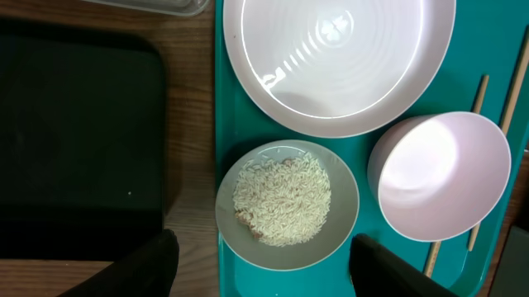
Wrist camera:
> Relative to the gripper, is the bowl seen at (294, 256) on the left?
no
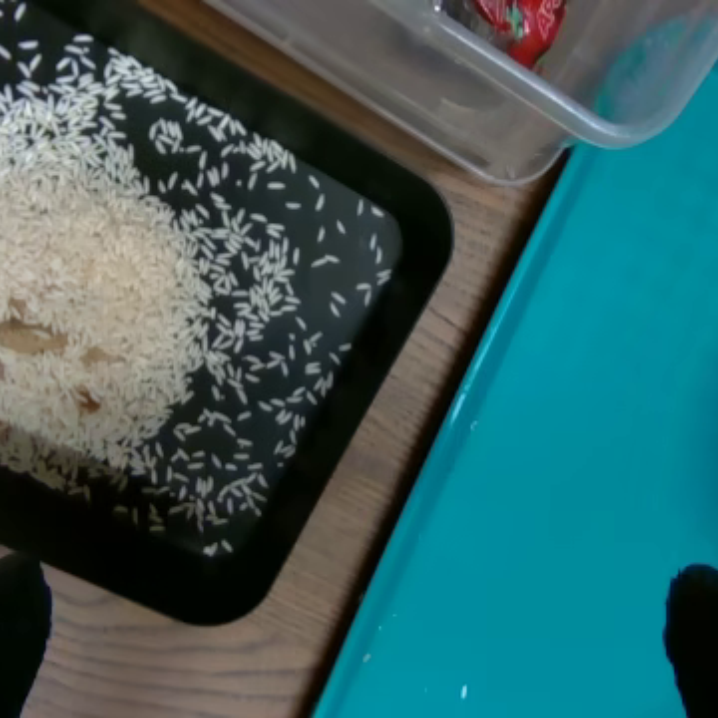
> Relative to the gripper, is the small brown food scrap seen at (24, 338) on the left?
yes
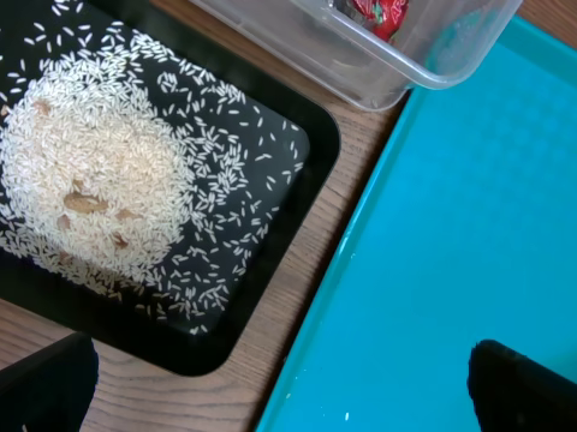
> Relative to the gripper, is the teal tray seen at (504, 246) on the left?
no
